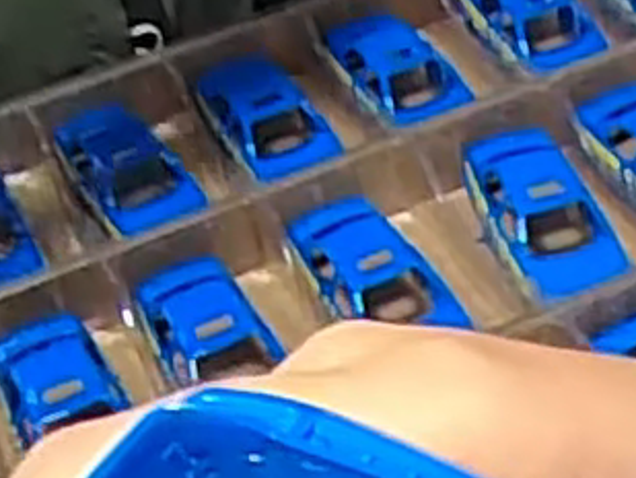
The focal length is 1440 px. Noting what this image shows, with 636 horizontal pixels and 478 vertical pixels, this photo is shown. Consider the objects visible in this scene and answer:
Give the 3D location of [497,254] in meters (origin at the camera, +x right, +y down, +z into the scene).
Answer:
(0.086, 0.007, 0.690)

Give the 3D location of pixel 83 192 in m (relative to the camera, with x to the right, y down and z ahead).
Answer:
(-0.123, -0.024, 0.764)

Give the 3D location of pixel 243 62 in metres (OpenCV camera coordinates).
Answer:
(-0.040, -0.096, 0.794)

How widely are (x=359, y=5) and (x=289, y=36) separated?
49mm

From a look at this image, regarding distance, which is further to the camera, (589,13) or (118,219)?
(589,13)

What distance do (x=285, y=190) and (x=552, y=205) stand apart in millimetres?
128

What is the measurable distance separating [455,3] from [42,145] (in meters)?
0.248

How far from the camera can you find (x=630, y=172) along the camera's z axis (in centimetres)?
69.8

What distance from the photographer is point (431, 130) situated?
0.701m

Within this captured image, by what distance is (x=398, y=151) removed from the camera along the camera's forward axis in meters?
0.700

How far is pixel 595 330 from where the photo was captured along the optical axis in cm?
60.3

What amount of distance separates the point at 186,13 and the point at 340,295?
0.967ft

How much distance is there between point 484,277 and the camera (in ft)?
2.274

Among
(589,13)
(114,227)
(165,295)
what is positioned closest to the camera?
(165,295)

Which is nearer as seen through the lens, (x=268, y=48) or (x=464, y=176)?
(x=464, y=176)

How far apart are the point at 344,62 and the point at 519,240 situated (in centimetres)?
16.8

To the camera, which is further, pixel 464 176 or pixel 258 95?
pixel 258 95

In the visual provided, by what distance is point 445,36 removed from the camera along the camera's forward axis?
84.2 centimetres

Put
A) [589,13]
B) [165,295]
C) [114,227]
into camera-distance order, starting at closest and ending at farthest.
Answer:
[165,295] → [114,227] → [589,13]

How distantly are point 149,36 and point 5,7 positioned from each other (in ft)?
0.282

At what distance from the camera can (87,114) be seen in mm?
776

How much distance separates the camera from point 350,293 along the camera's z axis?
66.0 cm

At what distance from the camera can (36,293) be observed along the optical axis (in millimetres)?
670
